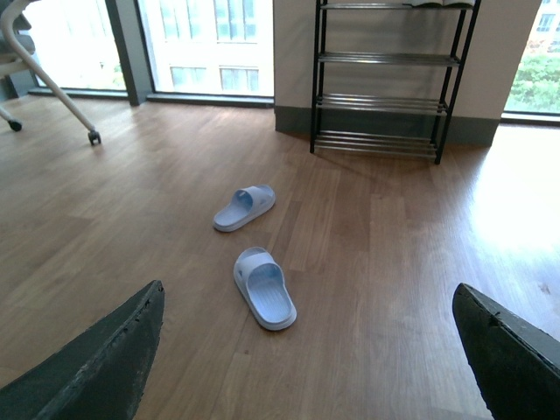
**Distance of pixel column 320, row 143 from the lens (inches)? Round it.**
About 59 in

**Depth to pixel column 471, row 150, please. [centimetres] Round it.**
About 144 cm

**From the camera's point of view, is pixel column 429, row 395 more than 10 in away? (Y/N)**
Y

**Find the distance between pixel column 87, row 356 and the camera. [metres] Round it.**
About 0.07 m

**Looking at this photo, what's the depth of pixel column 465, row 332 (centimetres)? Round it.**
About 9 cm

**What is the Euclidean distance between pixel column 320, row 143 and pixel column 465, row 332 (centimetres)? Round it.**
About 146 cm

